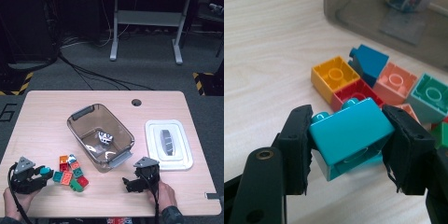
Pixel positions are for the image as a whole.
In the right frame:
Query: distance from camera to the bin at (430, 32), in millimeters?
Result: Depth: 262mm.
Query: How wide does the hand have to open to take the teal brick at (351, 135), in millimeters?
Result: Somewhere near 35mm.
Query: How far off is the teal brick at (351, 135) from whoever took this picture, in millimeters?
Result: I'd estimate 89mm.
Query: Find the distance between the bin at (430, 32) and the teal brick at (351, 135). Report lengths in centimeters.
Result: It comes to 24.0cm.
